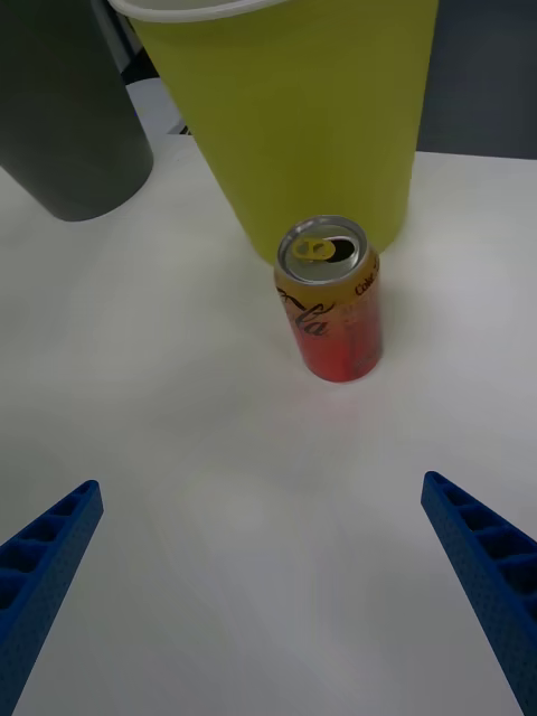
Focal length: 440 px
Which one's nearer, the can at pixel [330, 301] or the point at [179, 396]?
the can at pixel [330, 301]
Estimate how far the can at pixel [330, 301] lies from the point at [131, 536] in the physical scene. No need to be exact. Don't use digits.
twenty-two centimetres
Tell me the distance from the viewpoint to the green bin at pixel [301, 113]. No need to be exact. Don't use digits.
twenty-six centimetres
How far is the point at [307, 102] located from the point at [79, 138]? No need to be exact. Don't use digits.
thirty-one centimetres
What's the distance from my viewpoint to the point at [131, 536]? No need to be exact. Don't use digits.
thirty-one centimetres
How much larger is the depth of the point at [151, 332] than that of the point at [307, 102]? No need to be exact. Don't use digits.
sixteen centimetres
